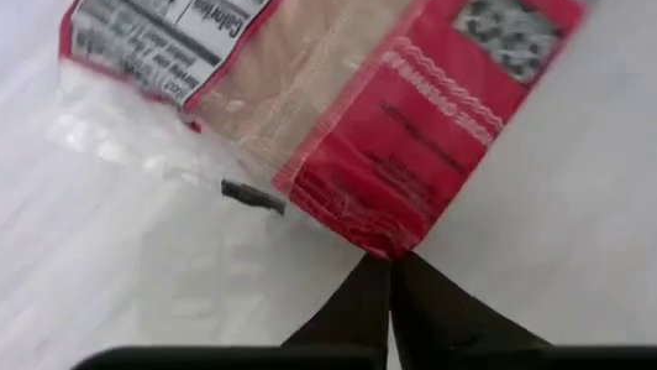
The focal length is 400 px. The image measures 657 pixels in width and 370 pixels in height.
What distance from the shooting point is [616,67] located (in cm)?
11.2

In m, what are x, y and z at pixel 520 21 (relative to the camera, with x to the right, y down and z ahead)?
(0.041, -0.035, 0.083)

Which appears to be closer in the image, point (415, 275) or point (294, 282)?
point (415, 275)

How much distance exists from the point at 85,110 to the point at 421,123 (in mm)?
87

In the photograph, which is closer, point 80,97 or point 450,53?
point 450,53

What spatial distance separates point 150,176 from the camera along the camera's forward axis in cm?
11.0

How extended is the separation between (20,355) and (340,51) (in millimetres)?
111

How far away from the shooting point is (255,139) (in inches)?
3.70

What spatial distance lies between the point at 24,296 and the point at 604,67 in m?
0.17

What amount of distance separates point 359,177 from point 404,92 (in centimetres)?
2.0

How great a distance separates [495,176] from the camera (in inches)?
4.35

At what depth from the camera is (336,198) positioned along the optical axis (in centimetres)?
8.5

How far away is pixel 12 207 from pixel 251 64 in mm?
72

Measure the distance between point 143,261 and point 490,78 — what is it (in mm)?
96

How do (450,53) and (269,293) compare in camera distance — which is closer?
(450,53)

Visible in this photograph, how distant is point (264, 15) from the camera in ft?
0.31

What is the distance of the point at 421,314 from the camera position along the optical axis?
0.227 ft

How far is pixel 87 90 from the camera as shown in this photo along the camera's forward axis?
0.11 m

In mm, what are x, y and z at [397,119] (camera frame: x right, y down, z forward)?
(14, -14, 84)

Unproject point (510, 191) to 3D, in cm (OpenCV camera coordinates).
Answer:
(5.2, 0.2, 11.0)

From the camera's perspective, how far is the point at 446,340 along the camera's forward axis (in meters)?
0.06
